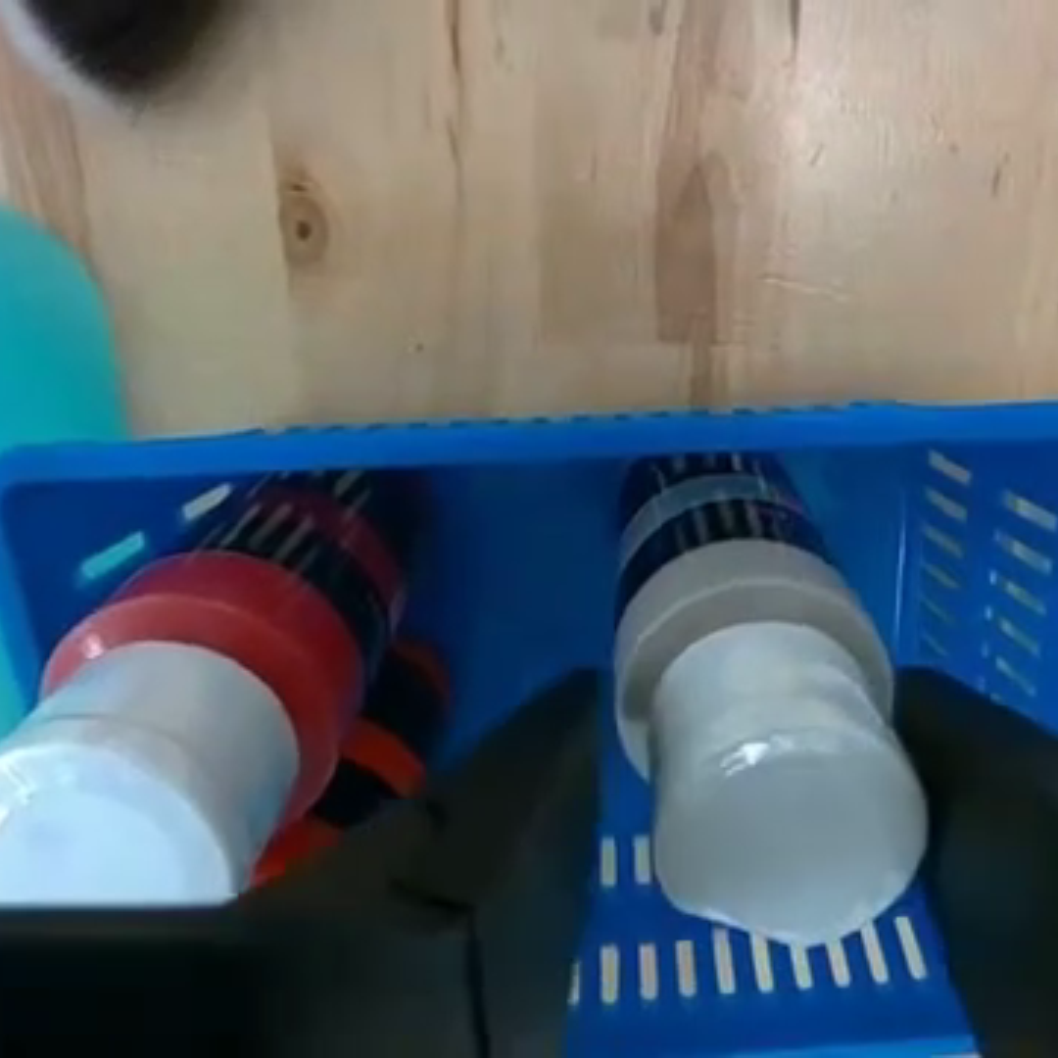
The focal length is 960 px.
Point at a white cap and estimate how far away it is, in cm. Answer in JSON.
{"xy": [116, 809], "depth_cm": 8.3}
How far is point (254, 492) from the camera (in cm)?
13.8
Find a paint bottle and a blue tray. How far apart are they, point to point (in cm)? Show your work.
Paint bottle: pixel (762, 747), depth ≈ 8.8 cm
Blue tray: pixel (971, 501), depth ≈ 16.3 cm
Gap in the image plane ≈ 5.0 cm
Depth gap = 16.3 - 8.8 = 7.5 cm
Distance = sqrt(gap in the image plane^2 + depth gap^2) = sqrt(5.0^2 + 7.5^2) = 9.0 cm
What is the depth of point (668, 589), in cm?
11.5
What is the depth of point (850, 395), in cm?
17.9
